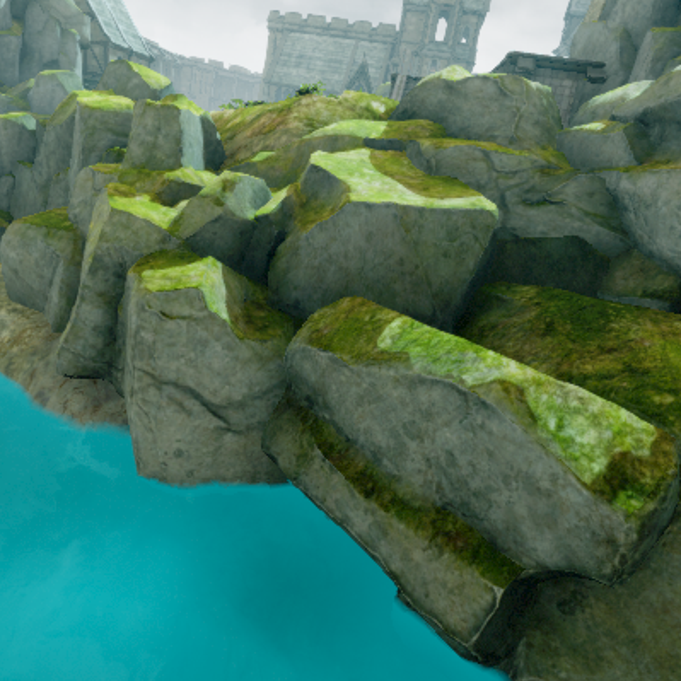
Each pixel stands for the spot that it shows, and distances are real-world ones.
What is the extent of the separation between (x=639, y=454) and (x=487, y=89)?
11.4 meters

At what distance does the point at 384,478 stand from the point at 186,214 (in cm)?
732

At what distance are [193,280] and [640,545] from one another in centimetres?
839

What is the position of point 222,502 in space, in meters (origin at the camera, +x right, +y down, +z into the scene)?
(-2.65, 3.55, 12.43)

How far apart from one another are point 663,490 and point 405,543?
3679mm

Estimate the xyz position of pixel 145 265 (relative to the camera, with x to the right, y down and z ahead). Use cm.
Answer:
(-420, -164, 1143)

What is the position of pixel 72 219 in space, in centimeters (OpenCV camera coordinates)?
(-783, -356, 1525)

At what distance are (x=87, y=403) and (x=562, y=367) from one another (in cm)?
1063

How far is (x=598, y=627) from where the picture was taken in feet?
27.1

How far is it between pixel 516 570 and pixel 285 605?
199 inches

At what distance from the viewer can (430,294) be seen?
11.4 m

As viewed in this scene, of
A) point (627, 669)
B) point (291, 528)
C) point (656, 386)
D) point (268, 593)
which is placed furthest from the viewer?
point (291, 528)

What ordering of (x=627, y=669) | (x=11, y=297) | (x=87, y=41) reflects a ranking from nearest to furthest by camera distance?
(x=627, y=669), (x=11, y=297), (x=87, y=41)

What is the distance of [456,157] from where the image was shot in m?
14.1

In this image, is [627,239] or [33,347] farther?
[33,347]

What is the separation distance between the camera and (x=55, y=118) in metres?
19.5

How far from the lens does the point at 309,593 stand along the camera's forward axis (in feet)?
37.2

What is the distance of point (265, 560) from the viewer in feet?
38.5

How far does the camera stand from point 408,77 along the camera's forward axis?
31.9 m

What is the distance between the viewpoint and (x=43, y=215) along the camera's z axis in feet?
52.1

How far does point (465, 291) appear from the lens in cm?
1146

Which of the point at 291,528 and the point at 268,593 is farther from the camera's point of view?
the point at 291,528

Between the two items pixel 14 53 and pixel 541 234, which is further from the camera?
pixel 14 53
